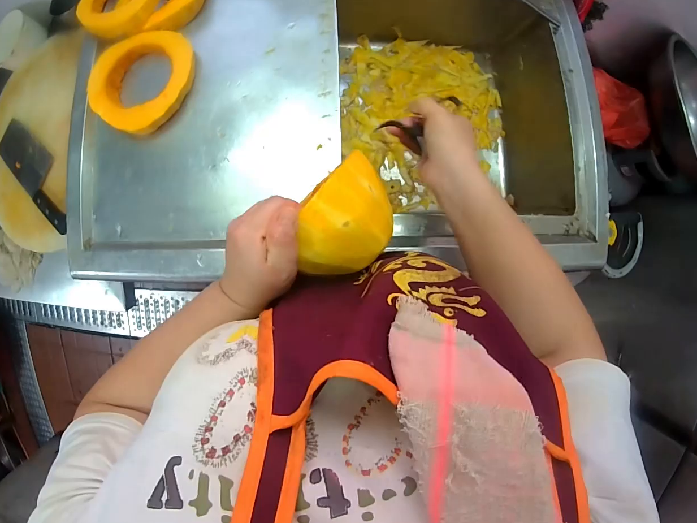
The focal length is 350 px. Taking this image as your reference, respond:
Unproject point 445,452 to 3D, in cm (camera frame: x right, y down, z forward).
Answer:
(4.6, 8.9, 14.0)

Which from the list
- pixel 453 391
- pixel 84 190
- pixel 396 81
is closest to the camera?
pixel 453 391

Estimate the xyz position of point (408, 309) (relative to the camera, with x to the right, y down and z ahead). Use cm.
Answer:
(3.4, 2.7, 19.3)

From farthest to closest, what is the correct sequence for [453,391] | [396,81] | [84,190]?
[396,81] → [84,190] → [453,391]

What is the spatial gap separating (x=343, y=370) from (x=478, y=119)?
0.627 meters

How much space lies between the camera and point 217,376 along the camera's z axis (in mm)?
198

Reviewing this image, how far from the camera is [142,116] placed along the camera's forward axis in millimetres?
341

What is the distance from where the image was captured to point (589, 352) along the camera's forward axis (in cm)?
23.9

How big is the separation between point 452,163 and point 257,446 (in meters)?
0.271

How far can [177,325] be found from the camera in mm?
283

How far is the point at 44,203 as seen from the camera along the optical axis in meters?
0.397

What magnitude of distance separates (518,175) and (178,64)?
60.4 centimetres

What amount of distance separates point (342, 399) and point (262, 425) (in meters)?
0.047

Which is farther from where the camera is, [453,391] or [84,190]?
[84,190]

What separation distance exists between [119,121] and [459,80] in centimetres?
60.0

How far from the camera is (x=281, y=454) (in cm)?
15.4

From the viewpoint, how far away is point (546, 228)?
43.8 cm

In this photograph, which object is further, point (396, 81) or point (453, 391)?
point (396, 81)

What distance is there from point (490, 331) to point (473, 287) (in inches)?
1.59

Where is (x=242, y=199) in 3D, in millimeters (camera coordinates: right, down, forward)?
(-125, -74, 397)

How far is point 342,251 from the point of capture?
0.970 ft

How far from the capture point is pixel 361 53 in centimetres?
58.8
